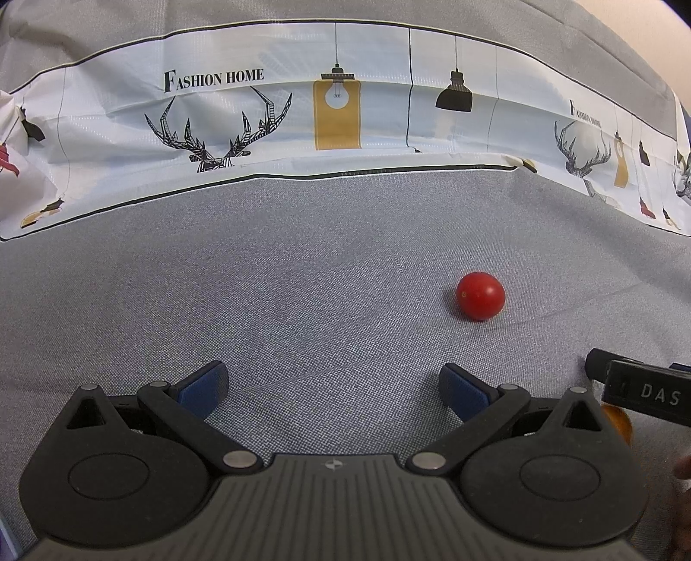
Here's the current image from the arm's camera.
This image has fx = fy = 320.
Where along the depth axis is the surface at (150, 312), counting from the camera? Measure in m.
0.167
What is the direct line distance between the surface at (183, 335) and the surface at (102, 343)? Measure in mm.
52
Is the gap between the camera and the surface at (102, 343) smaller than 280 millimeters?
Yes
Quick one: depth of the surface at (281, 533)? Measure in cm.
4.0
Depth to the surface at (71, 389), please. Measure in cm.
11.8
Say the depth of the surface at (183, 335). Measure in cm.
15.7
